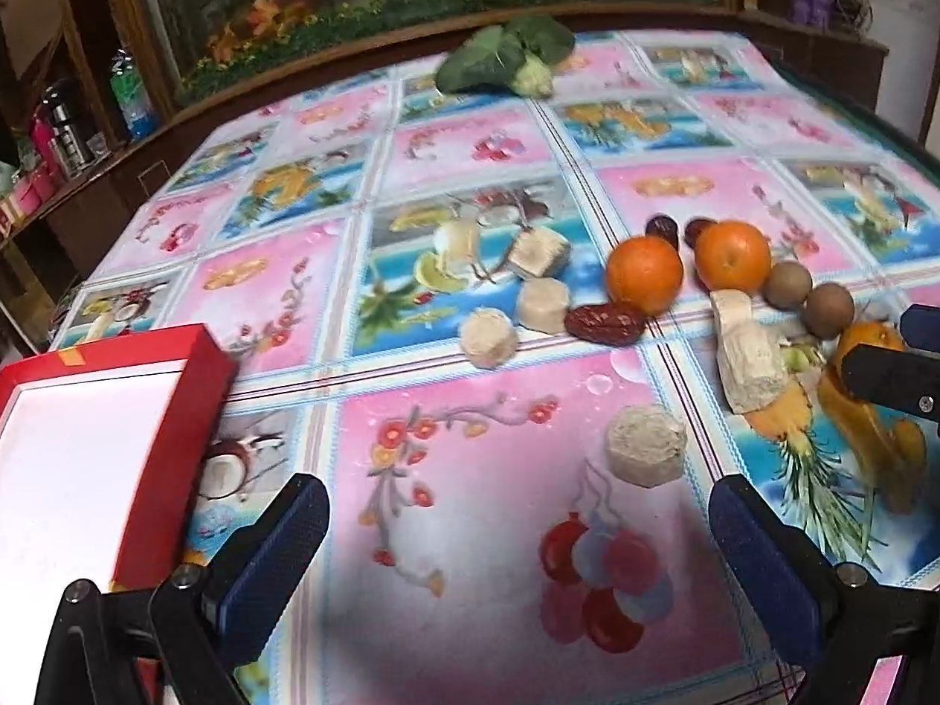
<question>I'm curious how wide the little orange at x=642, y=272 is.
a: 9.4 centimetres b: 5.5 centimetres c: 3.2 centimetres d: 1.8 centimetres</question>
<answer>c: 3.2 centimetres</answer>
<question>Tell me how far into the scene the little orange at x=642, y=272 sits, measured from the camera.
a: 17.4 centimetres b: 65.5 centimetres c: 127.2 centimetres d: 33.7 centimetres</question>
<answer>a: 17.4 centimetres</answer>
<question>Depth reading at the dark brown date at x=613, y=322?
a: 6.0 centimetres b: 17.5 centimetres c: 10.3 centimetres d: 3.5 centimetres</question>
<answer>b: 17.5 centimetres</answer>
